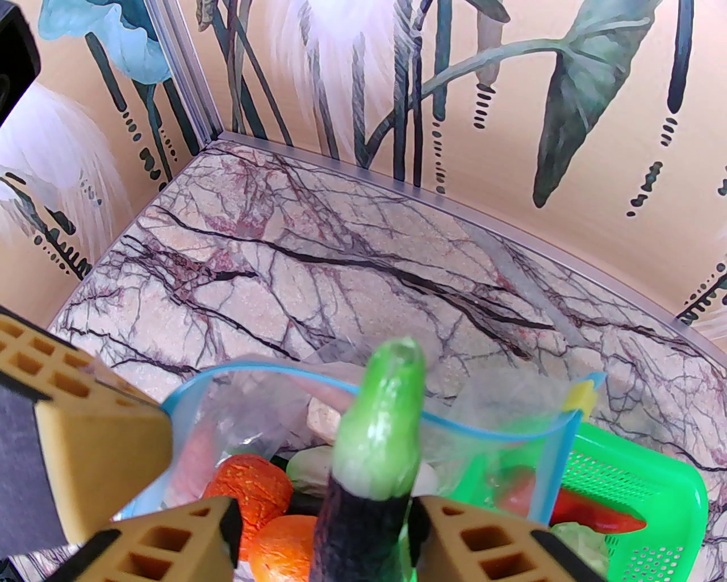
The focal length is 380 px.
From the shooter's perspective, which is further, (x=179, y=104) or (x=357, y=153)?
(x=179, y=104)

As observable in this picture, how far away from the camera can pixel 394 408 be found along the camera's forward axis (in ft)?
0.24

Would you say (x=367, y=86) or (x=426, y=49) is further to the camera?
(x=367, y=86)

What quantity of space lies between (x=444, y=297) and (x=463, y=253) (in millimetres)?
61

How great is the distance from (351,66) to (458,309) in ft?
0.94

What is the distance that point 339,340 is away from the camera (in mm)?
361

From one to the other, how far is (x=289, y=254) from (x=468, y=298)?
0.20 m

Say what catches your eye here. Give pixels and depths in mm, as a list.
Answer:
- red chili (591,518): 211 mm
- dark purple eggplant (364,512): 78 mm

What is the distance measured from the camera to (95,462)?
0.06 meters

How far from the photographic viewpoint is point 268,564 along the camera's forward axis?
0.15 metres

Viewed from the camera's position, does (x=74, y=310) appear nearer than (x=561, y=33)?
No

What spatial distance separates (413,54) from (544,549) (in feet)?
1.28

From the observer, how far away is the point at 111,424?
66 mm

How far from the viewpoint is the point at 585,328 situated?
329 mm

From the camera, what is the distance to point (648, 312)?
1.069 feet

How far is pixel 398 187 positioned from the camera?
0.47 meters

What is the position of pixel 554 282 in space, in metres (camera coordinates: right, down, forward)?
(0.246, -0.012, 0.361)

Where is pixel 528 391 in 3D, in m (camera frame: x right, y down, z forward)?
(0.186, 0.090, 0.308)
